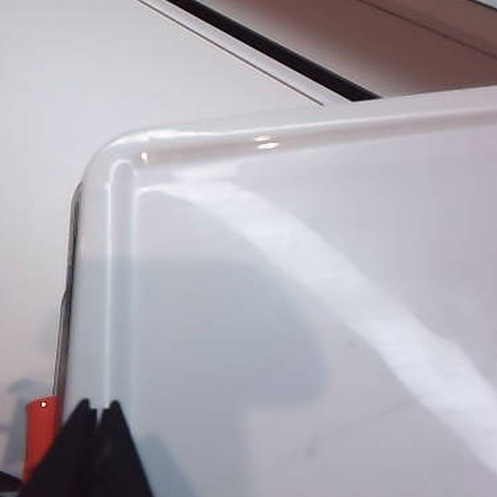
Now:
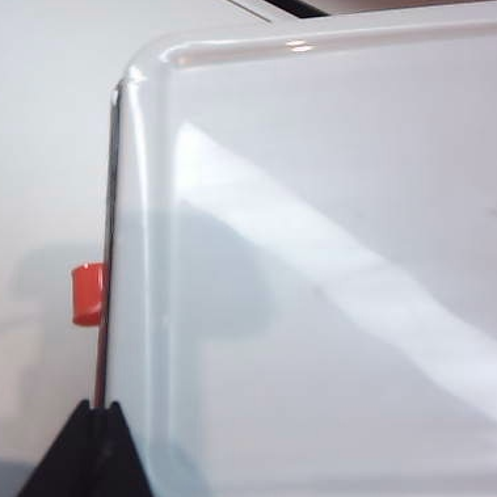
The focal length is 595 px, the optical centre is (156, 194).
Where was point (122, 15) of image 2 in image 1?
[156, 83]
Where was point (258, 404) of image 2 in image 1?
out of view
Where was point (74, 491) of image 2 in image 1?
on the gripper
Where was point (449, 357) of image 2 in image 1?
out of view
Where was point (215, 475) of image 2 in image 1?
out of view
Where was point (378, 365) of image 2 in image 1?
out of view
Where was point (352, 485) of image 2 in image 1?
out of view
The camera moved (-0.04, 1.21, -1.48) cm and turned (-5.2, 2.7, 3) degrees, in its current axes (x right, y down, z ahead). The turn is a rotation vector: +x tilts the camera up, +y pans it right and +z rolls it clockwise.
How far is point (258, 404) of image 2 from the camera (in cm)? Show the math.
Same point in image 1: out of view, so can't triangulate
Depth by eye ≈ 11.2 cm
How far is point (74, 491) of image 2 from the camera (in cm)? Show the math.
Same point in image 1: it moves with the camera, so can't triangulate
Depth by eye ≈ 8.1 cm
